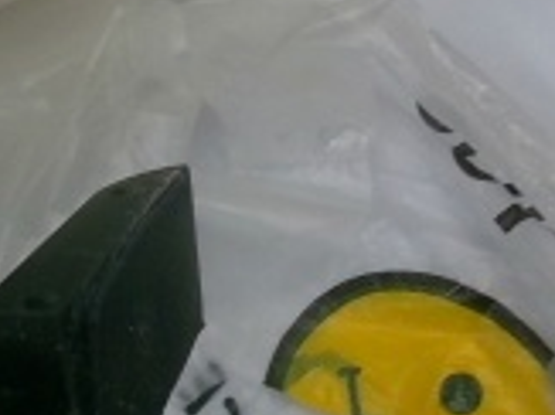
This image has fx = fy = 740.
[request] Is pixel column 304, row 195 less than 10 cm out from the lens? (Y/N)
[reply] N
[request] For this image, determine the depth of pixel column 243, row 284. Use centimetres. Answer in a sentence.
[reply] It's about 23.1 cm away.
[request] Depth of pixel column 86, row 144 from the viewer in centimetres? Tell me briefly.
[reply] 22.5 cm, roughly.
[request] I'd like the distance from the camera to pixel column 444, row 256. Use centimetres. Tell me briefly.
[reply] Around 21.5 cm.
